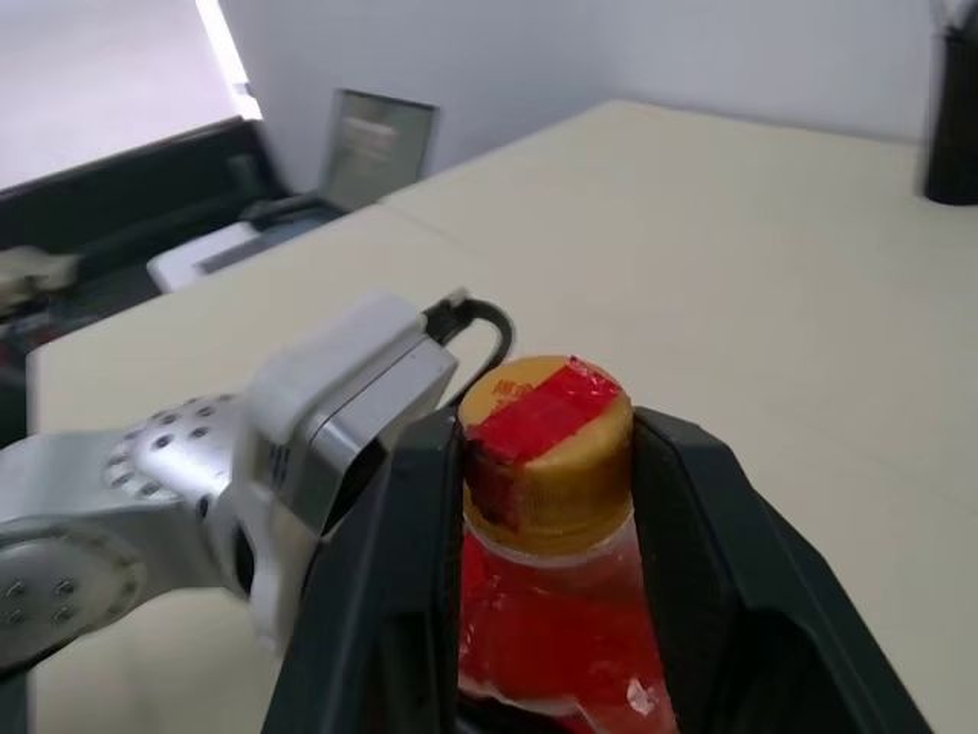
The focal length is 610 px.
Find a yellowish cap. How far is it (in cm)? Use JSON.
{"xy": [555, 500], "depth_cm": 9.0}
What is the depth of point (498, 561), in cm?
10.7
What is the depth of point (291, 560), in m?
0.162
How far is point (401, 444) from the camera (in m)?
0.081
